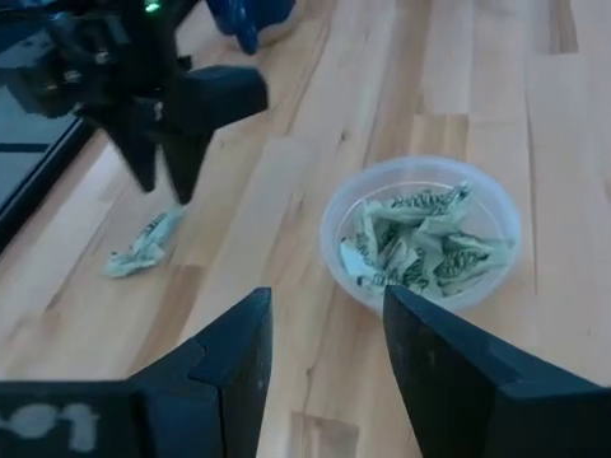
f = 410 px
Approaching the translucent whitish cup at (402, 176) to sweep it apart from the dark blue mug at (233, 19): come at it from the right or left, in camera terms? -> left
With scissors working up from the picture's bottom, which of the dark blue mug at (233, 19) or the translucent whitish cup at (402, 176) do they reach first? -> the translucent whitish cup
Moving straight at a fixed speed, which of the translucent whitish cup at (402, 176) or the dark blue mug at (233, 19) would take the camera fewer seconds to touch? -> the translucent whitish cup
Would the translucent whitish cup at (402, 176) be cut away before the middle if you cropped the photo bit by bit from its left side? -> no
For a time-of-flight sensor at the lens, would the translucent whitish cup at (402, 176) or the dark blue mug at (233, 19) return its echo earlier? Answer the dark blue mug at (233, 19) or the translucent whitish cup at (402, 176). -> the translucent whitish cup
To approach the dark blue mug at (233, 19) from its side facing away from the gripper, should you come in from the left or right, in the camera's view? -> left
